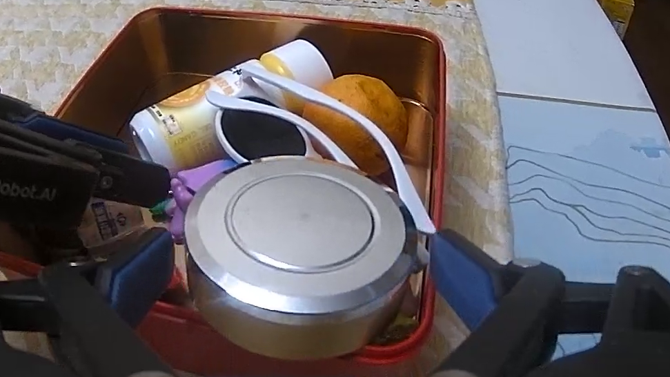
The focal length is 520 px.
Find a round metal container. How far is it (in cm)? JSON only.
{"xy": [301, 251], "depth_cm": 14.6}
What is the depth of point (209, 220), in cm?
15.3
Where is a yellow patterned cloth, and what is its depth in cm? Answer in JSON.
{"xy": [25, 40], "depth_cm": 40.0}
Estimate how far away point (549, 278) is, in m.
0.086
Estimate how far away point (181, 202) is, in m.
0.202
